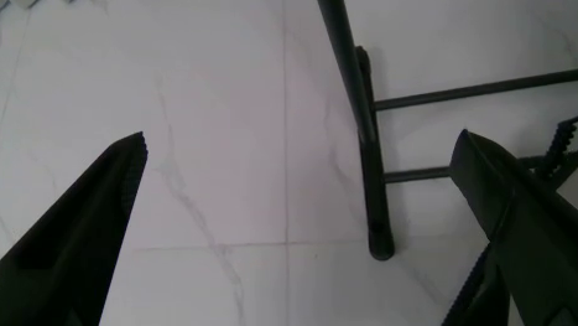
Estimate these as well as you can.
**Question:** Does the camera see the spot at pixel (x=301, y=224) at a greater distance than the spot at pixel (x=340, y=0)? Return a boolean.
**Answer:** true

**Question:** please estimate depth for the spot at pixel (x=358, y=254)
Roughly is fine.
**Answer:** 70 cm

**Question:** What depth would a depth sensor at the camera report for the spot at pixel (x=250, y=197)? Roughly is fine.
**Answer:** 78 cm

**Question:** i need the depth for the spot at pixel (x=576, y=71)
Roughly is fine.
**Answer:** 70 cm

**Question:** Work out how far the spot at pixel (x=269, y=319) is from the camera's viewpoint. Roughly is fine.
**Answer:** 70 cm

**Question:** In this picture, how far from the camera is the spot at pixel (x=411, y=112)? Roughly is fine.
**Answer:** 76 cm

**Question:** I want to know how far the spot at pixel (x=358, y=254) is from the spot at pixel (x=340, y=0). Roughly is fine.
**Answer:** 45 cm

